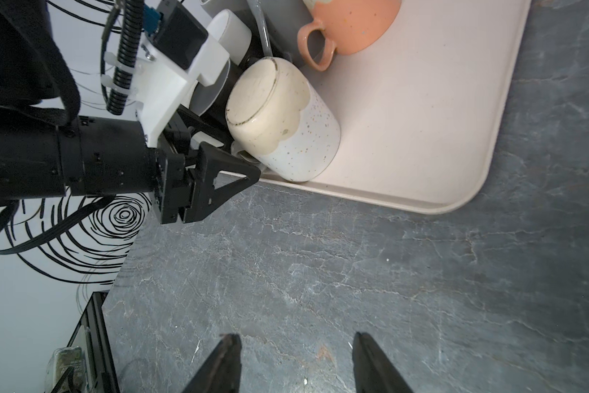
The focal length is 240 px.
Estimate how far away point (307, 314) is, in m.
0.229
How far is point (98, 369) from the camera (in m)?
0.436
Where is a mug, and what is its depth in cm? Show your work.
Position in the image: (353, 16)
Edges: (298, 31), (385, 31)
Size in the image = 385 − 298 = 87 px
Real size ≈ 9.6 cm
Depth = focal length × real size ÷ size in the image = 240 × 9.6 ÷ 87 = 26.5 cm
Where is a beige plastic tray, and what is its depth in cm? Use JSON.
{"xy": [413, 96], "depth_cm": 22.8}
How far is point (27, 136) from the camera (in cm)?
14.7
